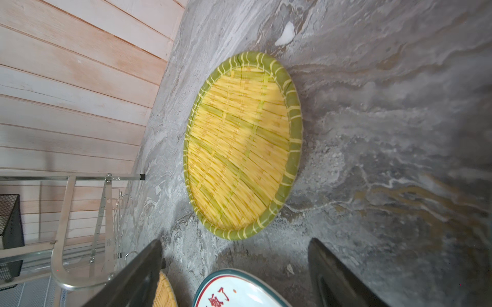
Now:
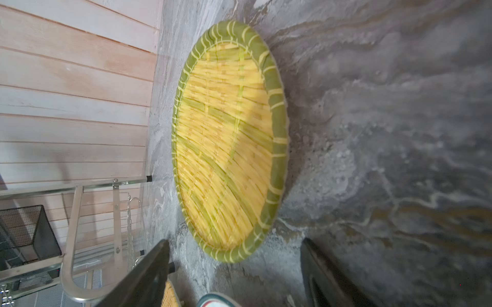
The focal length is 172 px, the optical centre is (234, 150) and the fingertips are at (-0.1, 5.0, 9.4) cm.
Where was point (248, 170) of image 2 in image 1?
[263, 165]
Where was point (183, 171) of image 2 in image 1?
[194, 167]
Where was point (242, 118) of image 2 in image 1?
[260, 125]
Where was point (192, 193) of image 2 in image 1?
[202, 186]
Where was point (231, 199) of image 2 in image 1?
[244, 189]
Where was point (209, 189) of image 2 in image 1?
[220, 183]
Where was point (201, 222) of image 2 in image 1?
[211, 211]
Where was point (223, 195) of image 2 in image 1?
[235, 186]
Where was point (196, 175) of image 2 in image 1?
[207, 171]
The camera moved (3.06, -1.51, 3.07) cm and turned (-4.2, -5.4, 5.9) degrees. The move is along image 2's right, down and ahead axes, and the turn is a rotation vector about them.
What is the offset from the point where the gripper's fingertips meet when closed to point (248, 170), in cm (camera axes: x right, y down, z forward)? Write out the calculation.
In image 1: (263, 165)
Lens distortion: small
With the camera's turn undone = (263, 165) rotated by (4.2, 5.4, -5.9) degrees = (281, 149)
Shift in x = 281 − 248 = 33 px
Pixels from centre = 281 − 234 = 47 px
Depth = (focal length × move right − pixels from centre × move ahead) / shift = (172 × 3.06 − 47 × 3.07) / 33 = (526.32 − 144.29) / 33 = 382.03 / 33 = 11.6 cm
Right of the camera = (x − centre x) × depth / focal length = (248 − 234) × 11.6 / 172 = 0.9 cm
Down from the camera = (y − centre y) × depth / focal length = (170 − 150) × 11.6 / 172 = 1.3 cm
From the fingertips = (right, down, depth) − fingertips = (0.9, 1.3, 11.6) − (-0.1, 5.0, 9.4) = (1.0, -3.7, 2.2) cm
Would the fingertips close on that exact spot? no
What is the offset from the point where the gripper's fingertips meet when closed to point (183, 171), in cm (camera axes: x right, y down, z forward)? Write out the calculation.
In image 1: (194, 167)
Lens distortion: small
With the camera's turn undone = (194, 167) rotated by (4.2, 5.4, -5.9) degrees = (212, 157)
Shift in x = 212 − 183 = 29 px
Pixels from centre = 212 − 234 = -22 px
Depth = (focal length × move right − pixels from centre × move ahead) / shift = (172 × 3.06 − (-22) × 3.07) / 29 = (526.32 − (-67.54)) / 29 = 593.86 / 29 = 20.5 cm
Right of the camera ≈ -6.0 cm
Down from the camera ≈ 2.3 cm
From the fingertips = (right, down, depth) − fingertips = (-6.0, 2.3, 20.5) − (-0.1, 5.0, 9.4) = (-5.9, -2.7, 11.1) cm
Would the fingertips close on that exact spot? no
